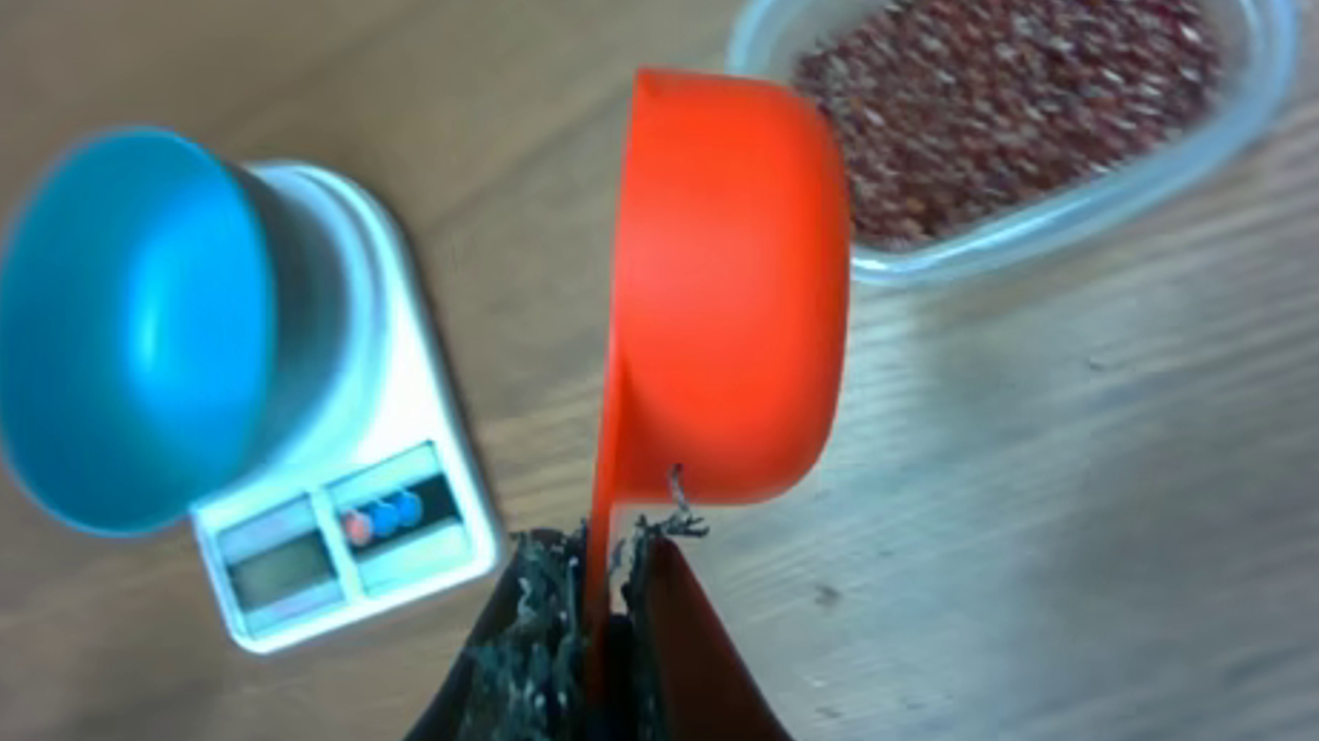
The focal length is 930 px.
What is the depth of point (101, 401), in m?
0.438
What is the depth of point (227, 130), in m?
0.513
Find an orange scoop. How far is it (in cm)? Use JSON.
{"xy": [731, 247], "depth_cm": 9.2}
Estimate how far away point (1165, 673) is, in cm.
31.2
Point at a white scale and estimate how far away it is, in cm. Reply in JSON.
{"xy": [356, 527], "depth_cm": 42.5}
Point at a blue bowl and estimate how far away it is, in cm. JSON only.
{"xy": [133, 293], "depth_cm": 45.3}
